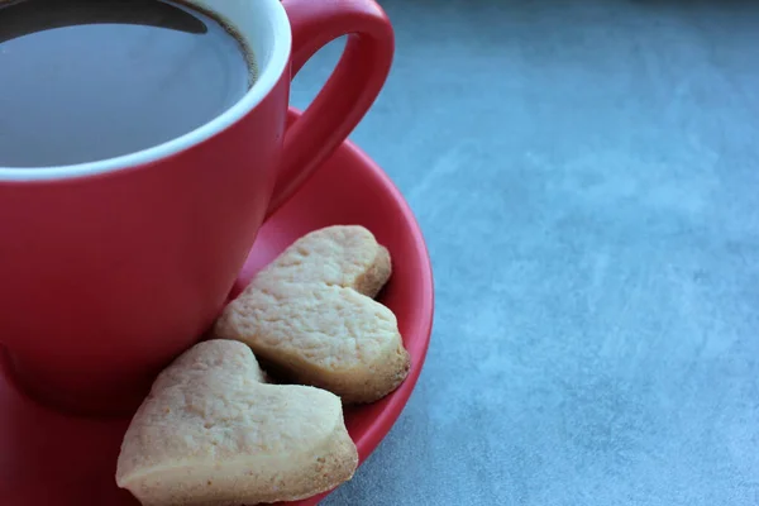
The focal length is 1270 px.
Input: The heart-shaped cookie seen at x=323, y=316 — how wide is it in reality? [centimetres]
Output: 4.6 cm
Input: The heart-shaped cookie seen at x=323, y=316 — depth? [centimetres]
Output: 32.9 cm
